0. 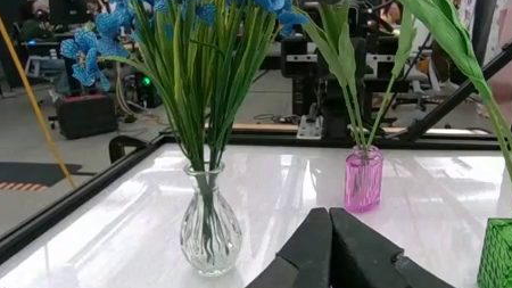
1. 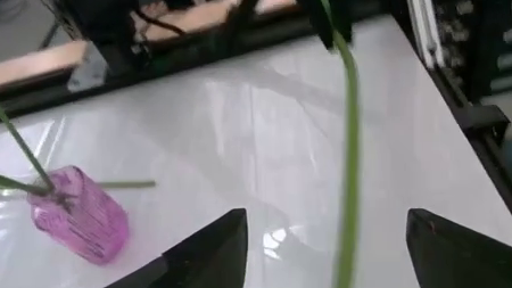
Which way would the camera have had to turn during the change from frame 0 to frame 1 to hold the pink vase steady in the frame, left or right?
left
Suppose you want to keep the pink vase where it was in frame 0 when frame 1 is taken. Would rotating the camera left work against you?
no
